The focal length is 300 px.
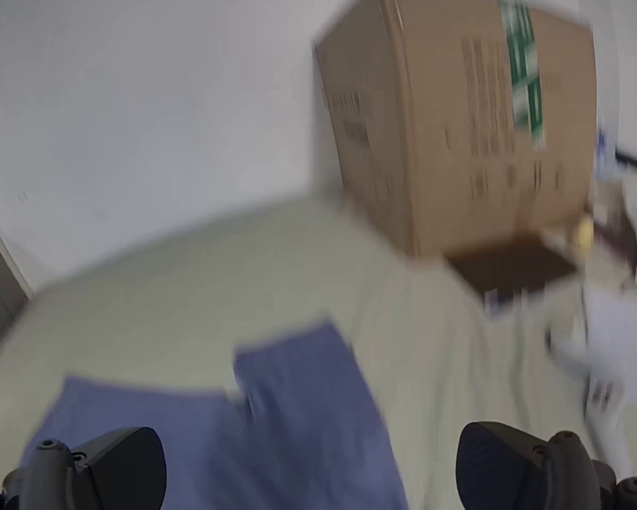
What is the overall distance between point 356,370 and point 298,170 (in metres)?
0.82

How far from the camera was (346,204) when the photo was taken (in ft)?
2.99

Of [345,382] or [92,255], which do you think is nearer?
[345,382]

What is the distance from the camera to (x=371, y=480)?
0.25 metres

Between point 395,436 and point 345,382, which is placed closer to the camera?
point 395,436

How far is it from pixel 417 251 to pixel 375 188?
0.20m

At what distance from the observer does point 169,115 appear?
2.865 ft

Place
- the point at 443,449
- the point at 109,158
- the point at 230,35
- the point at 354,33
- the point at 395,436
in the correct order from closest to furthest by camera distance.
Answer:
1. the point at 443,449
2. the point at 395,436
3. the point at 354,33
4. the point at 230,35
5. the point at 109,158

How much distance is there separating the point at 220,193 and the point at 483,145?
0.86 metres

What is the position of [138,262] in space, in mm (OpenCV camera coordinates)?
(-605, 10, 891)

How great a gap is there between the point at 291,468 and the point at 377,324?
0.25m

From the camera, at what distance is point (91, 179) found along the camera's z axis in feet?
2.92

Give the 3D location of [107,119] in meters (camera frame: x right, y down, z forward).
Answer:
(-0.724, -0.502, 0.816)

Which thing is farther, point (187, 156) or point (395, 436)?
point (187, 156)

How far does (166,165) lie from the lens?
94.6cm

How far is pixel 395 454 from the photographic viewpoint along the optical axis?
270 mm

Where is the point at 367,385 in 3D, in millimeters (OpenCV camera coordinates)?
(65, 167, 357)

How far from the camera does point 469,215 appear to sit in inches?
20.98

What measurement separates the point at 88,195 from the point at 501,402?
1326mm

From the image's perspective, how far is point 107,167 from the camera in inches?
35.03

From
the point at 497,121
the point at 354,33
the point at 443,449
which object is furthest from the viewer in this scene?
the point at 354,33

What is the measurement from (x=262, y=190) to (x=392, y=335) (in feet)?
2.60

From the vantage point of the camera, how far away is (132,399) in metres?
0.39
